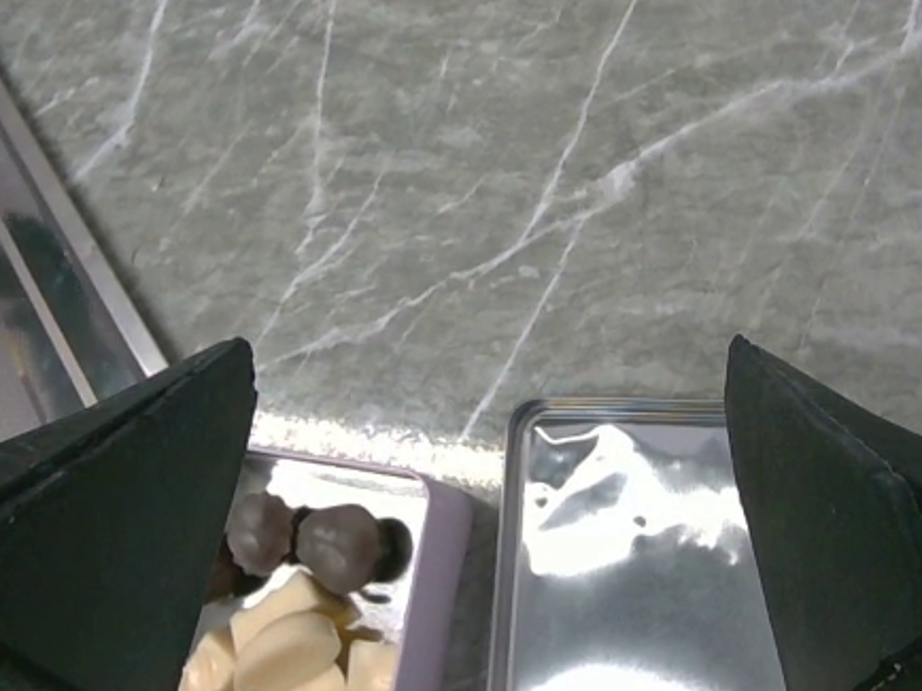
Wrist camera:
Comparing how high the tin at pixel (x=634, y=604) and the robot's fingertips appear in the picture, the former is lower.
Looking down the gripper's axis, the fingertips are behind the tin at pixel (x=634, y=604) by 1.3 centimeters.
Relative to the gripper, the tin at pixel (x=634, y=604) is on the right.
